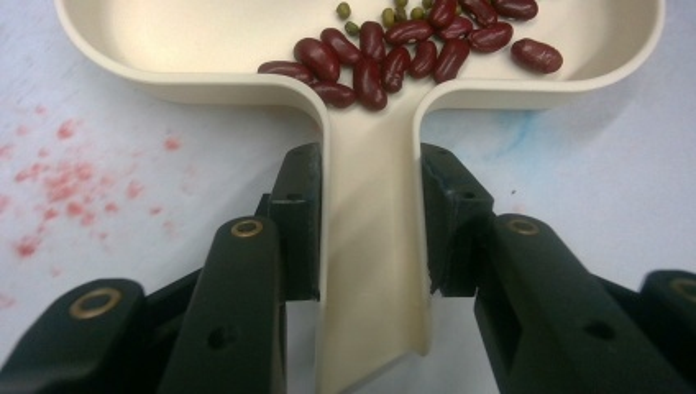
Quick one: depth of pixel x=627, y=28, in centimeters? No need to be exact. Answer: 10 centimeters
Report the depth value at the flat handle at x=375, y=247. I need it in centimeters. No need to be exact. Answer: 10 centimeters
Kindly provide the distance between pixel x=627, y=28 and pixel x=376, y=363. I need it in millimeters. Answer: 118 millimeters
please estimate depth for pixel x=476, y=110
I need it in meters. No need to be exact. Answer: 0.12 meters
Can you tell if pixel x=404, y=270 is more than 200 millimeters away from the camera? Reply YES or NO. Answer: NO
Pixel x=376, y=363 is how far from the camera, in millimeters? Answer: 92 millimeters
